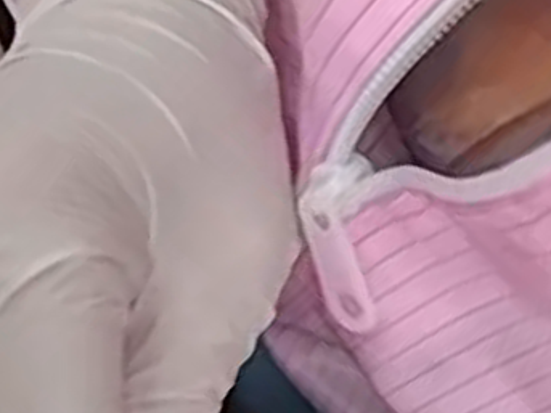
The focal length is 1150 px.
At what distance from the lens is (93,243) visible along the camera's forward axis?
0.569ft

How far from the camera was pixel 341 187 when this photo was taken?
196 millimetres

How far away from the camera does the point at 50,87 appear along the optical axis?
0.629ft

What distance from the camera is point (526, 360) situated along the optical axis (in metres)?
0.197

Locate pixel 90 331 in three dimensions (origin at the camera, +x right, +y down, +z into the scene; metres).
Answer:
(-0.028, 0.019, 0.170)

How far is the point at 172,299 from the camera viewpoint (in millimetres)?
190

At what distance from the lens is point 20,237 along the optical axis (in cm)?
16.9

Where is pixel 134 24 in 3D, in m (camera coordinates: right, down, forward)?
(-0.025, -0.032, 0.203)

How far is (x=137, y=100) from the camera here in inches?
7.54

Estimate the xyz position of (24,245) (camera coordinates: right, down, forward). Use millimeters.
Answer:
(-37, 6, 169)

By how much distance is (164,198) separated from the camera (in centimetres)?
18.9

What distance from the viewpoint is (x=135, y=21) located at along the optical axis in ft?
0.671

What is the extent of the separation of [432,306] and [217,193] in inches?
1.70
